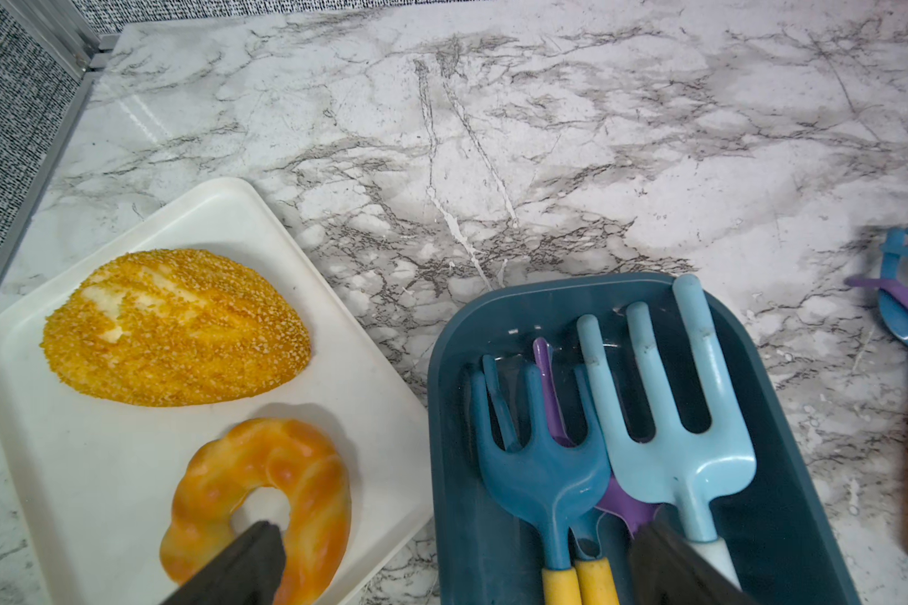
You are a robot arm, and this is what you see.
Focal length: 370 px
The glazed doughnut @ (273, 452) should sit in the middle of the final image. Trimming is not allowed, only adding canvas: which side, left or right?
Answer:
left
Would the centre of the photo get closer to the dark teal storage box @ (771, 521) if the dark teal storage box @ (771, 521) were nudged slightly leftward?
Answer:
yes
